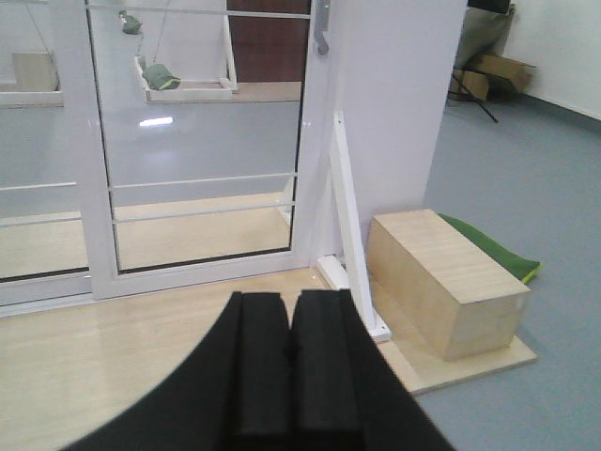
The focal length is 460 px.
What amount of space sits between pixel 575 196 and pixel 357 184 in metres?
1.547

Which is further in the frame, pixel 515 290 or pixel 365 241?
pixel 365 241

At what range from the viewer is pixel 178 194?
1.406 m

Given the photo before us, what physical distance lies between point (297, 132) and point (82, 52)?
63.2cm

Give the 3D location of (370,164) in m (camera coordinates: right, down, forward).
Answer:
(0.274, -0.133, 1.573)

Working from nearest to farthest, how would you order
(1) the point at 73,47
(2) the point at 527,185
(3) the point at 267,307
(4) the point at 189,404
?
1. (4) the point at 189,404
2. (3) the point at 267,307
3. (1) the point at 73,47
4. (2) the point at 527,185

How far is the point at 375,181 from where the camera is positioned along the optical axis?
1.609 m

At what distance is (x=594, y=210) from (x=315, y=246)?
1577mm

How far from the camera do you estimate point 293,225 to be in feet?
5.203

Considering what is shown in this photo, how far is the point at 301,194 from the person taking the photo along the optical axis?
153.7 cm

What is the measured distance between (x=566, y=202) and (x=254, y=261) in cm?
175.2

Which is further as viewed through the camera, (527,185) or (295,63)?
(527,185)

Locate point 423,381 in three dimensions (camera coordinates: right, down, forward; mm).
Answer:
(358, 478, 1253)

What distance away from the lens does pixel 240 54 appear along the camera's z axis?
1.286 meters

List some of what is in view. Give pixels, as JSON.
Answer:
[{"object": "transparent door", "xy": [203, 131]}]

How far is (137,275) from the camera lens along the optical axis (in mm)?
1462

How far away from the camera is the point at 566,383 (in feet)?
4.311

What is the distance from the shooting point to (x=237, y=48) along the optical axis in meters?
1.276
